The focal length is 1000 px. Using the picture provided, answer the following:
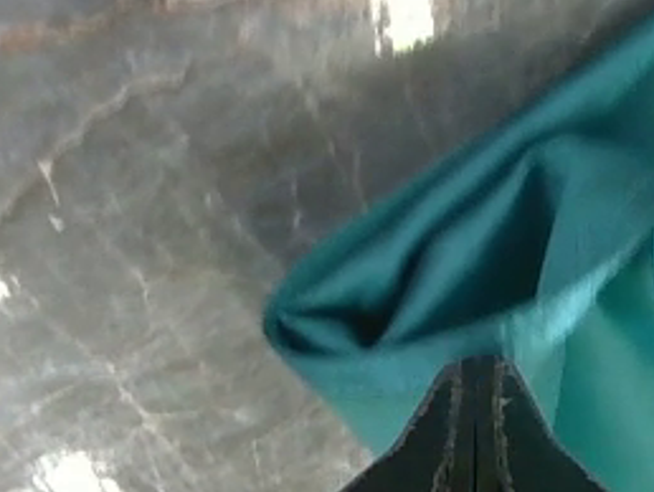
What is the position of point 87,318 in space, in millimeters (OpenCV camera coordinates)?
(-40, 12, 180)

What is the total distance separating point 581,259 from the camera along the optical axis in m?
0.177

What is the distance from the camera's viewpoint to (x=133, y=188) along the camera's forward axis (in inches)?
6.66

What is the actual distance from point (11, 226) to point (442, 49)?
0.248ft

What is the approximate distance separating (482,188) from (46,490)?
0.100 meters

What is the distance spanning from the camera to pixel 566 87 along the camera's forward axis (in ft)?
0.573

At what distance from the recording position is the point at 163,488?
0.667ft

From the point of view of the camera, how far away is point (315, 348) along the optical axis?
18.8 centimetres

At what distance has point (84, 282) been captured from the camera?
0.176m

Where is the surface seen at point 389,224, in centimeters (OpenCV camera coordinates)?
(1.2, -0.4, 18.1)

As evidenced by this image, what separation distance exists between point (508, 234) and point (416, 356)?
2.8 centimetres

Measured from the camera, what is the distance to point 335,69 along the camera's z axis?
0.546ft

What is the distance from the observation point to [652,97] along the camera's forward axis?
0.178 metres

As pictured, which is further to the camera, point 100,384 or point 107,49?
point 100,384

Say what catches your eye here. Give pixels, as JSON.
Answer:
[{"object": "napkin", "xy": [652, 280]}]

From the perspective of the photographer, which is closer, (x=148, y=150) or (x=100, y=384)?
(x=148, y=150)

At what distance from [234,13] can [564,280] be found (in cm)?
7.4
